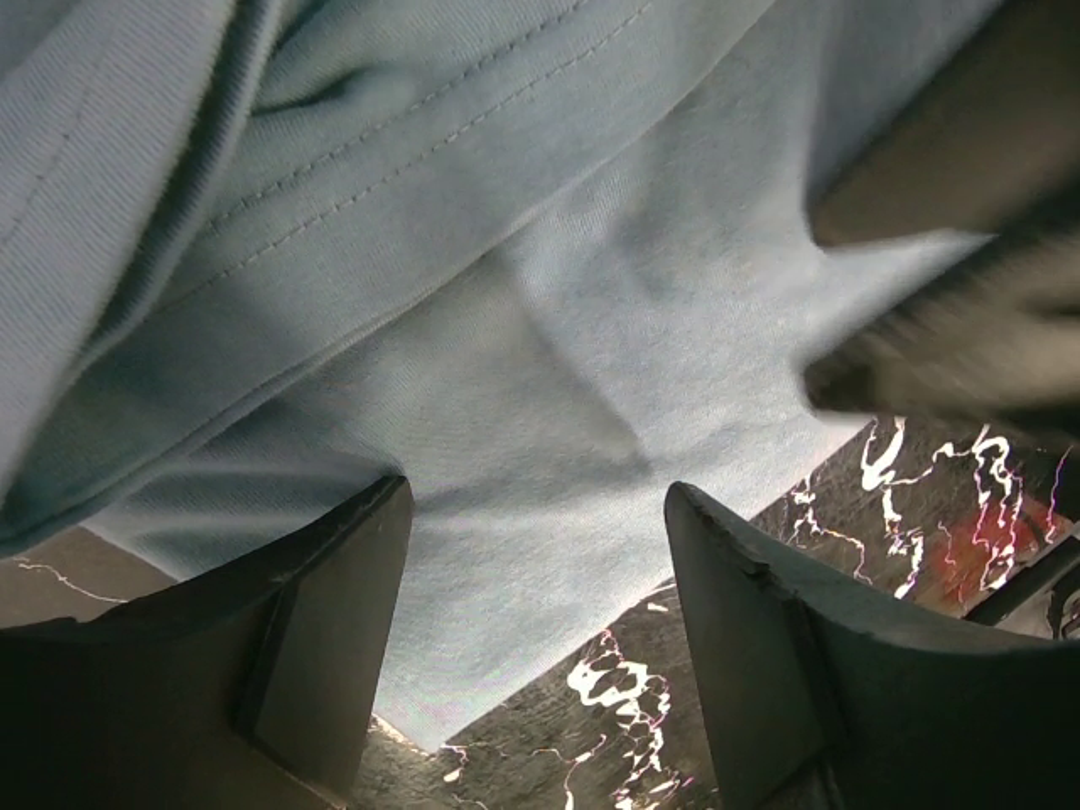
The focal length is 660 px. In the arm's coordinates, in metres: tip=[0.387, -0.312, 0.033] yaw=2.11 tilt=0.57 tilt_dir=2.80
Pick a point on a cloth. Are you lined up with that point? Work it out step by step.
Cloth: pixel (485, 252)
Spot straight below the gripper: (529, 490)
Offset right in the image ≈ -0.013 m
Offset up in the image ≈ 0.059 m
Image right, in the arm's axes = (cos(yaw), sin(yaw)) = (cos(2.11), sin(2.11)) = (-0.513, 0.858)
Image up, in the arm's axes = (-sin(yaw), cos(yaw)) = (-0.858, -0.513)
Move = offset right × image right + offset up × image up = -0.013 × (-0.513, 0.858) + 0.059 × (-0.858, -0.513) = (-0.044, -0.041) m
Goal = tip + move = (0.387, -0.312) + (-0.044, -0.041) = (0.343, -0.353) m
Distance to move = √((-0.044)² + (-0.041)²) = 0.060 m
Lined up (within 0.02 m)? 0.060 ≥ 0.02, so no
